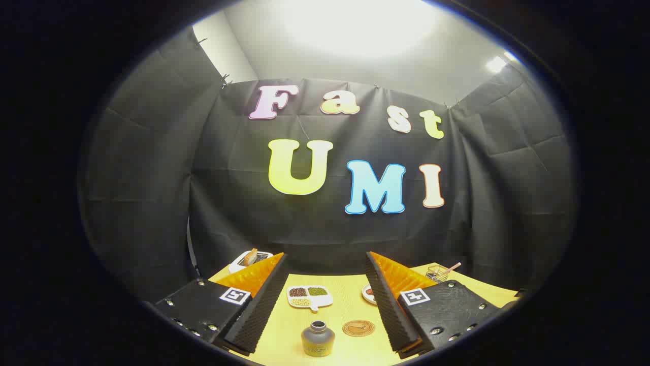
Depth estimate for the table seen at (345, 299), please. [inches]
About 18.9 inches.

